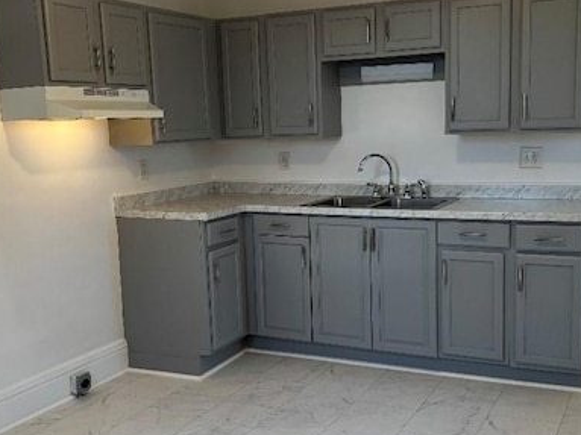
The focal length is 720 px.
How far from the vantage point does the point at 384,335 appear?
4.00m

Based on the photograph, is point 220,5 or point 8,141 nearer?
point 8,141

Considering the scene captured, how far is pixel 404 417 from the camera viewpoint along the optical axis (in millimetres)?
3383

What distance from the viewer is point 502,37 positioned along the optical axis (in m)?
3.78

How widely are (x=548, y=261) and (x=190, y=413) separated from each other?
193 cm

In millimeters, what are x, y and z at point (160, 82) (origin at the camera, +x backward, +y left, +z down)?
(-4072, 735, -761)

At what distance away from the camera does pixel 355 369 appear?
408cm

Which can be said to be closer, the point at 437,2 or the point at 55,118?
the point at 55,118

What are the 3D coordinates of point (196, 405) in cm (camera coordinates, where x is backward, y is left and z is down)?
(-364, 48, 96)

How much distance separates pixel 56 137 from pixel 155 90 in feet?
2.03

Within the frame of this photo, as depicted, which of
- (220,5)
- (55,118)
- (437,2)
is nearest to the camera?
(55,118)

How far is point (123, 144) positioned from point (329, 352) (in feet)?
5.59

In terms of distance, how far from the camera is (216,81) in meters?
4.56

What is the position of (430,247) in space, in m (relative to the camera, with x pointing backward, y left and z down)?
(-3.79, -0.74, 0.16)

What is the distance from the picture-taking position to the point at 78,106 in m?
3.37

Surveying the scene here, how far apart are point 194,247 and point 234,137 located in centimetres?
96

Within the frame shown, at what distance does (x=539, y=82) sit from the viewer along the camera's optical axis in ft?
12.3

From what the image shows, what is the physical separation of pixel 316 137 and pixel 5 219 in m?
1.88

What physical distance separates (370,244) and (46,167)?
1761mm

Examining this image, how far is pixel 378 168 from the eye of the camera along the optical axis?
4507mm

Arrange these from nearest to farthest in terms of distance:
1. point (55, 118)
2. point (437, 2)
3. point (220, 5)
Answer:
point (55, 118), point (437, 2), point (220, 5)

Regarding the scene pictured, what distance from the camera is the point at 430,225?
3.77 m
